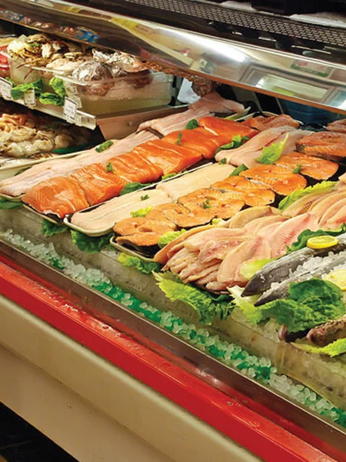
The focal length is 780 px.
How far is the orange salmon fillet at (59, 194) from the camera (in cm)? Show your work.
Edge pixels: (25, 204), (78, 182)
Actual size ≈ 25.8 cm
Size in pixels = sqrt((78 - 25)^2 + (204 - 182)^2) = 57 px
Depth = focal length * actual size / size in pixels = 780 * 25.8 / 57 = 353.1 cm
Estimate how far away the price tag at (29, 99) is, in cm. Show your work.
Edge pixels: (30, 89), (30, 108)
Actual size ≈ 10.7 cm
Size in pixels = 108 - 89 = 19 px
Depth = focal length * actual size / size in pixels = 780 * 10.7 / 19 = 439.3 cm
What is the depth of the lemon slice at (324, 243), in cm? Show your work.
Edge pixels: (306, 245), (338, 239)
Actual size ≈ 11.2 cm
Size in pixels = sqrt((338 - 306)^2 + (245 - 239)^2) = 33 px
Depth = focal length * actual size / size in pixels = 780 * 11.2 / 33 = 264.7 cm
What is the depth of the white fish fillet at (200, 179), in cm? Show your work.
Edge pixels: (165, 192), (234, 166)
Actual size ≈ 34.9 cm
Size in pixels = sqrt((234 - 165)^2 + (192 - 166)^2) = 74 px
Depth = focal length * actual size / size in pixels = 780 * 34.9 / 74 = 367.9 cm
